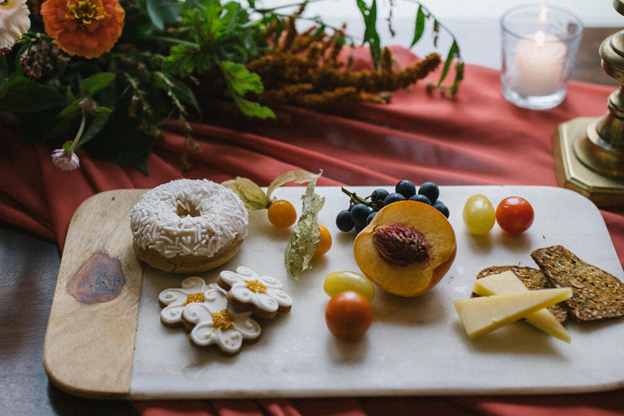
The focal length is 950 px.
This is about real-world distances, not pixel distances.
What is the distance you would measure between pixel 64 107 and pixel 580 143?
604 millimetres

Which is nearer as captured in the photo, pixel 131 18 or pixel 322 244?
pixel 322 244

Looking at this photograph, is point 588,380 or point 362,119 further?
point 362,119

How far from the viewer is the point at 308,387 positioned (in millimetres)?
826

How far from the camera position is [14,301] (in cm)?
94

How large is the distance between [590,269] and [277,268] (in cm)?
31

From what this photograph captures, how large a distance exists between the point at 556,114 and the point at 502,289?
40 cm

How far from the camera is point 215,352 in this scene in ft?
2.81

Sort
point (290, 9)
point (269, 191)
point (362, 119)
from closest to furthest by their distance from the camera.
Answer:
point (269, 191)
point (362, 119)
point (290, 9)

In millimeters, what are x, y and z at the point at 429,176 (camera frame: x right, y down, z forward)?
(137, -37, 1109)

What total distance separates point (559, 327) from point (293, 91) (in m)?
0.46

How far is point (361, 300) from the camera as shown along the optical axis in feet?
2.81

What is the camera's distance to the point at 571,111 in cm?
122

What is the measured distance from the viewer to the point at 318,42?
1240 millimetres

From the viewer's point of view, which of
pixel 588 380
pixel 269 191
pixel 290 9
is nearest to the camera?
pixel 588 380

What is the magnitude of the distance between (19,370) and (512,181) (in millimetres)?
584

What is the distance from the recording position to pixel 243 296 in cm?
88

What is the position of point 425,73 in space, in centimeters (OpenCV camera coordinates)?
(14, -17, 119)

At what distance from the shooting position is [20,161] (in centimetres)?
109

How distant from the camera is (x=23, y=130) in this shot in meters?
1.13

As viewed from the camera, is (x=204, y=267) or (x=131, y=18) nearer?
(x=204, y=267)

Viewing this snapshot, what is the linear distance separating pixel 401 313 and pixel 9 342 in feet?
1.22

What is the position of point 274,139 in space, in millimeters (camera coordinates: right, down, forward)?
(-47, -84, 1163)
